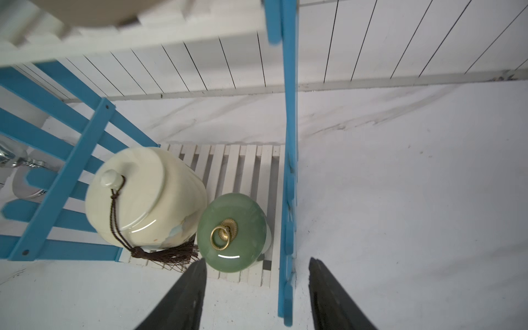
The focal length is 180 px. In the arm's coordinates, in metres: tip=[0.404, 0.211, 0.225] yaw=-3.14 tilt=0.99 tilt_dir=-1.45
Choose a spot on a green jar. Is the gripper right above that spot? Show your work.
Green jar: at (233, 217)
Going straight down, the gripper lands at: (282, 275)
Offset right in the picture ≈ -0.042 m
Offset up in the picture ≈ 0.049 m
Picture right, in the arm's axes = (cos(yaw), sin(yaw)) = (cos(-3.14), sin(-3.14)) = (-1.000, -0.002)
Picture up, in the arm's axes = (-sin(yaw), cos(yaw)) = (0.002, -1.000)
Move = offset right × picture right + offset up × picture up = -0.042 × (-1.000, -0.002) + 0.049 × (0.002, -1.000) = (0.042, -0.049) m
Goal = tip + move = (0.404, 0.211) + (0.042, -0.049) = (0.446, 0.162) m
Length of the move = √(0.042² + (-0.049)²) = 0.065 m
Lined up (within 0.02 m)? 0.065 ≥ 0.02, so no
